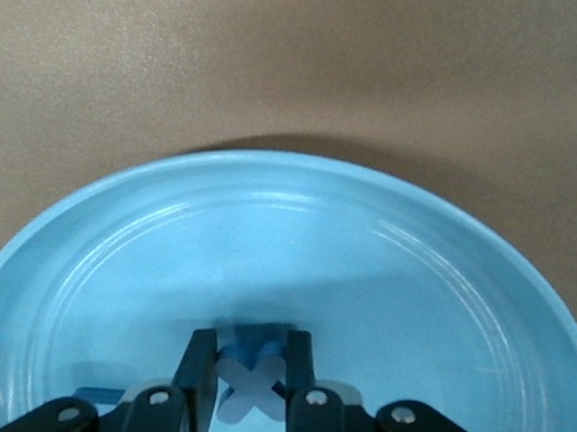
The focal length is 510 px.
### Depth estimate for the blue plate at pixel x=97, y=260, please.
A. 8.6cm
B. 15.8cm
B.

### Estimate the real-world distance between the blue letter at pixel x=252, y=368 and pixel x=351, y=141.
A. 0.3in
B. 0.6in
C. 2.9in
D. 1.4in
C.

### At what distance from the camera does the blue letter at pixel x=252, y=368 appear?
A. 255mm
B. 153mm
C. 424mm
B.

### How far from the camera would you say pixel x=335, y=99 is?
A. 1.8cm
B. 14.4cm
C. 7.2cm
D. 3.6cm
B.

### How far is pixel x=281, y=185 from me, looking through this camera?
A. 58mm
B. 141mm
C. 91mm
B.

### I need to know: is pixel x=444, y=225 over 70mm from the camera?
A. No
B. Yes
B.

